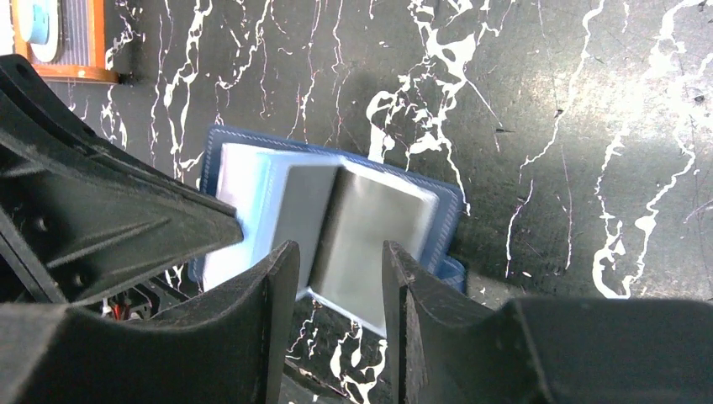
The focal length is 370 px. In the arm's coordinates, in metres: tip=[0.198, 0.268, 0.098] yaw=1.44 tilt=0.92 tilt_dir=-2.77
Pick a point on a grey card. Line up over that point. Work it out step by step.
Grey card: at (370, 236)
Going straight down, the gripper lands at: (406, 225)
Error right in the image ≈ -0.023 m
Error up in the image ≈ -0.008 m
Image right, in the arm's axes = (cos(yaw), sin(yaw)) = (cos(1.44), sin(1.44)) = (0.130, 0.991)
Image up, in the arm's axes = (-sin(yaw), cos(yaw)) = (-0.991, 0.130)
Move = error right × image right + error up × image up = -0.023 × (0.130, 0.991) + (-0.008) × (-0.991, 0.130) = (0.005, -0.024) m
Target = tip + move = (0.198, 0.268) + (0.005, -0.024) = (0.203, 0.244) m
Length of the move = √(0.005² + (-0.024)²) = 0.025 m
Lined up before moving (within 0.02 m)? 0.025 ≥ 0.02, so no
